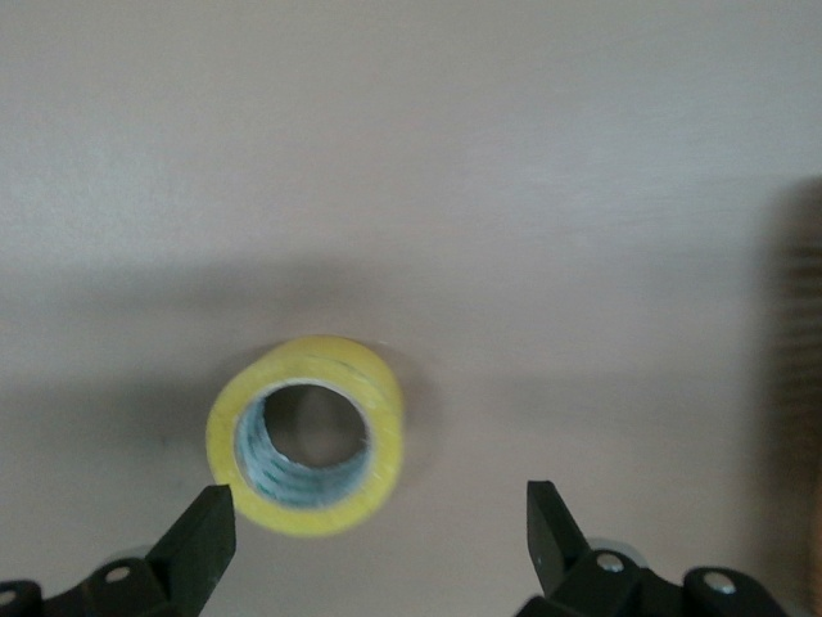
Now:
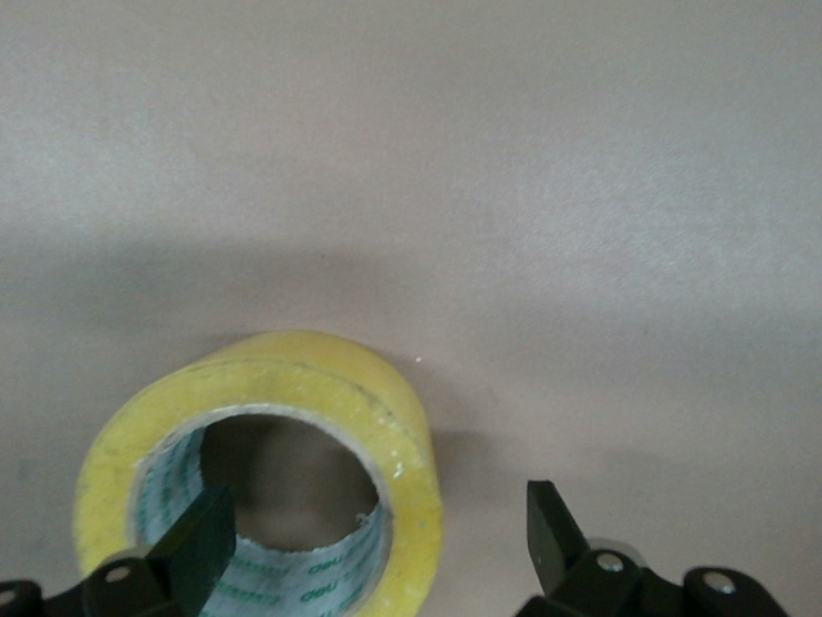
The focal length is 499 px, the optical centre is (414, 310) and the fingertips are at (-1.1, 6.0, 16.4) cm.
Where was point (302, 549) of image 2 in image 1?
[331, 466]
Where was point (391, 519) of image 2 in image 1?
[376, 450]
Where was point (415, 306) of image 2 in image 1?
[385, 304]
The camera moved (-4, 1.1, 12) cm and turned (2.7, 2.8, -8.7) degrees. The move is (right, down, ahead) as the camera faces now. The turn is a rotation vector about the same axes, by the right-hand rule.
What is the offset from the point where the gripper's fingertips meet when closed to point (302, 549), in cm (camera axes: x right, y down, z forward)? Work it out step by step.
Match in image 1: (331, 466)
Lens distortion: small
Without the rotation = (331, 466) rotated by (-2.7, -2.8, 8.7) degrees = (279, 477)
Parallax in y = 477 - 549 = -72 px
Pixels from centre = 477 - 310 = 167 px
Depth = (focal length × move down - pixels from centre × move ahead) / parallax = (499 × 1.1 - 167 × 12) / (-72) = (548.9 - 2004) / (-72) = -1455.1 / (-72) = 20.2 cm
Right of the camera = (x - centre x) × depth / focal length = (302 - 414) × 20.2 / 499 = -4.5 cm
Down from the camera = (y - centre y) × depth / focal length = (549 - 310) × 20.2 / 499 = 9.7 cm
Offset = (right, down, depth) - fingertips = (-4.5, 9.7, 20.2) - (-1.1, 6.0, 16.4) = (-3.4, 3.7, 3.8) cm
Would closing now pinch that exact spot? no
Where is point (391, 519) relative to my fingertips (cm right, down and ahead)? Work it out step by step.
Match in image 1: (376, 450)
Lens distortion: small
Without the rotation = (376, 450) rotated by (-2.7, -2.8, 8.7) degrees = (328, 467)
Parallax in x = 328 - 391 = -63 px
Pixels from centre = 328 - 414 = -86 px
Depth = (focal length × move right - pixels from centre × move ahead) / parallax = (499 × (-4) - (-86) × 12) / (-63) = (-1996 - (-1032)) / (-63) = -964 / (-63) = 15.3 cm
Right of the camera = (x - centre x) × depth / focal length = (391 - 414) × 15.3 / 499 = -0.7 cm
Down from the camera = (y - centre y) × depth / focal length = (519 - 310) × 15.3 / 499 = 6.4 cm
Offset = (right, down, depth) - fingertips = (-0.7, 6.4, 15.3) - (-1.1, 6.0, 16.4) = (0.4, 0.4, -1.1) cm
Would closing now pinch that exact spot? yes
